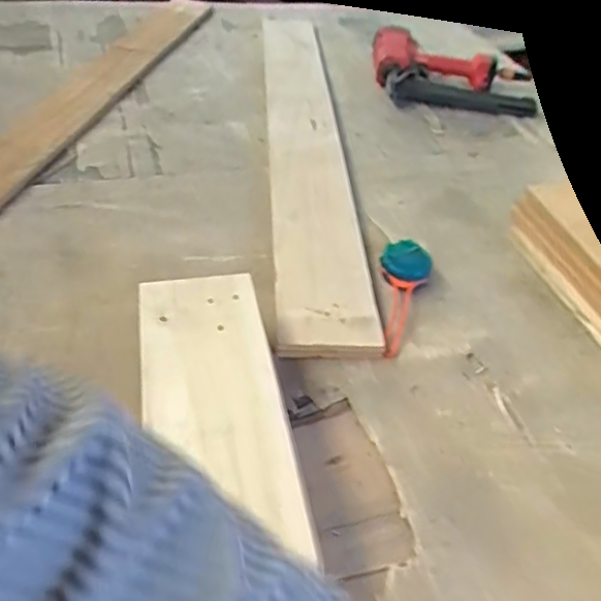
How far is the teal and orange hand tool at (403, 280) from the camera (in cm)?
76.2
